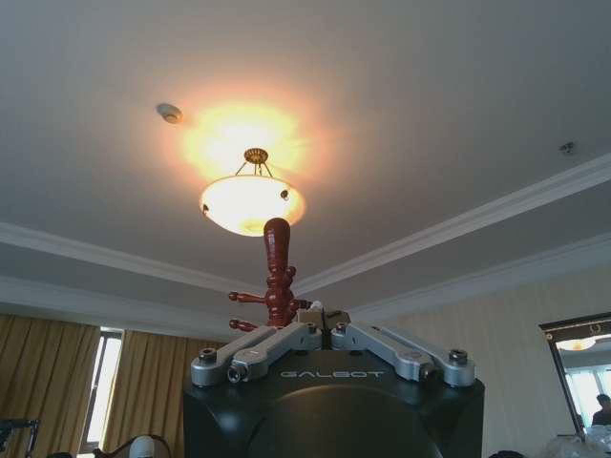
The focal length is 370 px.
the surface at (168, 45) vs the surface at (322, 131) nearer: surface at (168, 45)
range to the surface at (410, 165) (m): 2.36
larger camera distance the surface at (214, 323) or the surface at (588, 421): surface at (214, 323)
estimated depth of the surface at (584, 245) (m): 3.12
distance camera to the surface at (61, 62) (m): 1.64
